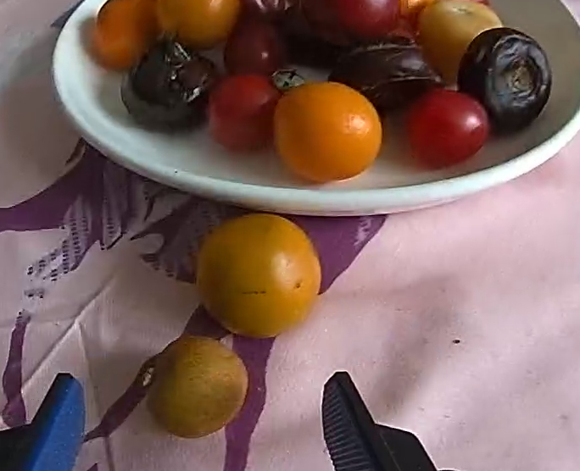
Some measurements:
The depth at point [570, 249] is 7 in.
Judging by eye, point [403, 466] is 3 in from the camera.
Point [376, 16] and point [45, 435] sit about 7 in from each other.
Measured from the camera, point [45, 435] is 3 in away.
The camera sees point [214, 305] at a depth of 6 in.
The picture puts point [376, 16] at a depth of 8 in.
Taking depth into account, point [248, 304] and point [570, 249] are 5 in apart.
